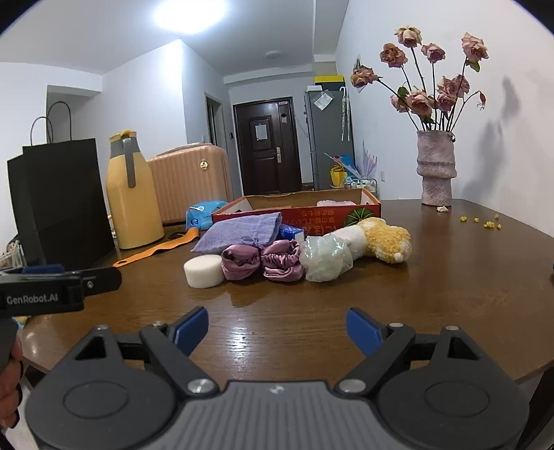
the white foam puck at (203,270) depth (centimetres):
35
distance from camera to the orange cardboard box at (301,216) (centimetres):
47
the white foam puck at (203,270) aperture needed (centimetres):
6
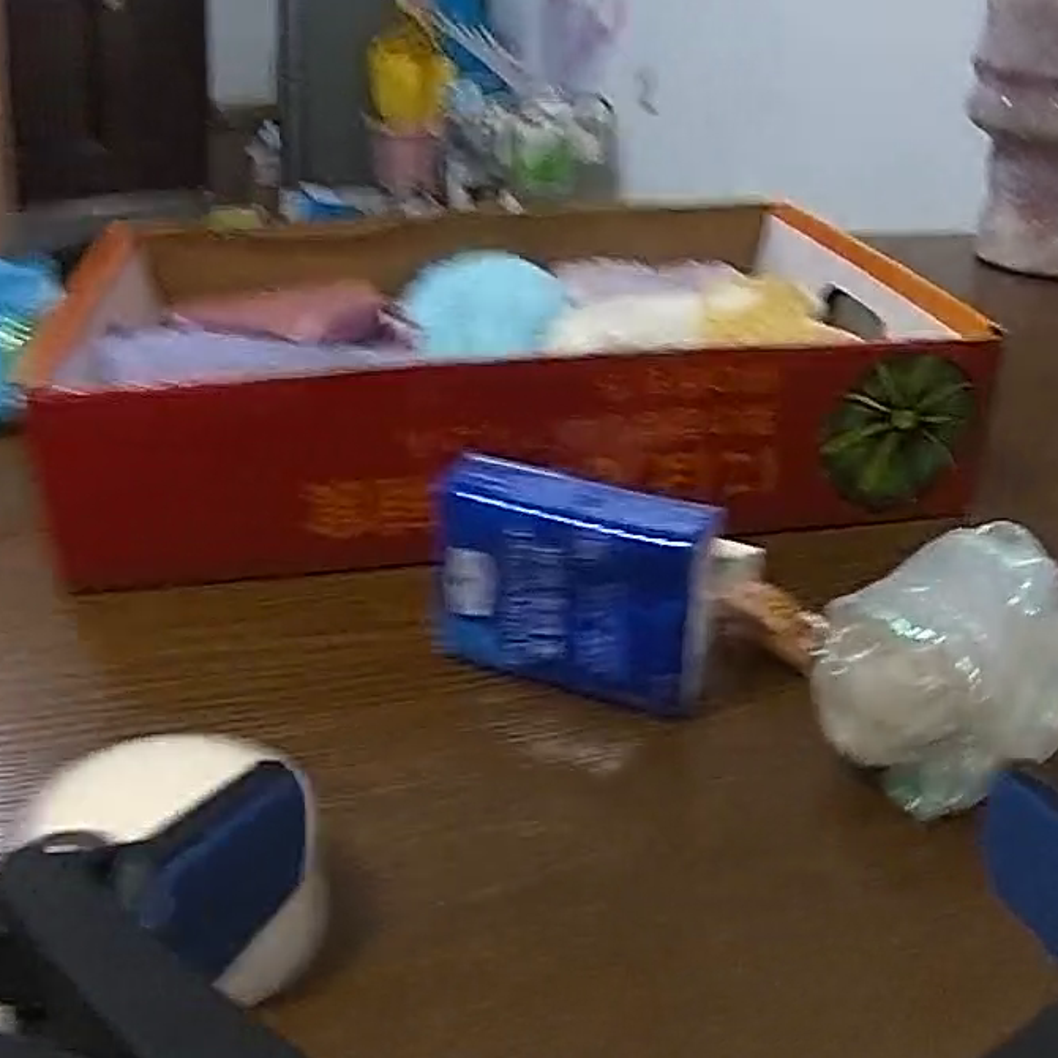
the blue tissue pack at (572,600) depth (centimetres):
31
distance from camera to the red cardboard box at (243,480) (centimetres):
35
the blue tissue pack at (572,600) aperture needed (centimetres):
8
